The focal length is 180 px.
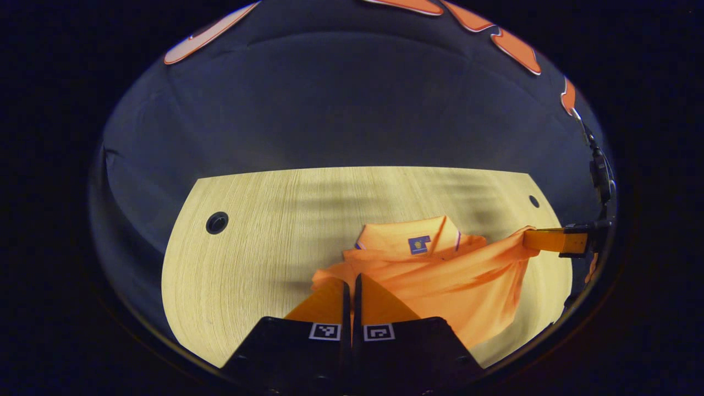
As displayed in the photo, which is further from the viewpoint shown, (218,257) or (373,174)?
(373,174)

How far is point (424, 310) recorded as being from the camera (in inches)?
7.44

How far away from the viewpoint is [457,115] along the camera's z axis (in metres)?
0.255

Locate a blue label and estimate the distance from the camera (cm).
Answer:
(419, 245), 27.3 cm

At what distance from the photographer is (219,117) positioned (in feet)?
0.700

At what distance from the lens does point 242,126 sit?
24.9cm

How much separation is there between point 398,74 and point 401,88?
0.095ft

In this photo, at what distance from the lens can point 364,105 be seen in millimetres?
245

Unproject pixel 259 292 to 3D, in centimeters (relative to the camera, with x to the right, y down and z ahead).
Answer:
(-14.9, 16.6, 22.1)

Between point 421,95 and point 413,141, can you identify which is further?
point 413,141

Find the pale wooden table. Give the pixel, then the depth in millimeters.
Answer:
(259, 247), 272 millimeters

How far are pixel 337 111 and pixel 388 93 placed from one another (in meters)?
0.089

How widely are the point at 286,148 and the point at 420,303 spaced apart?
383 mm

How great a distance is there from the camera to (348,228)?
0.996ft

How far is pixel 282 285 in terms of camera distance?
0.234 metres

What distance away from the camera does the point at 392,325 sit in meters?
0.067

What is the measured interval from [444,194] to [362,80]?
308mm

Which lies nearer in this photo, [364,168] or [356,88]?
[356,88]

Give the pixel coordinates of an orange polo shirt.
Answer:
(440, 274)

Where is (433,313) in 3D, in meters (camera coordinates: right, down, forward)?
(0.117, 0.182, 0.185)
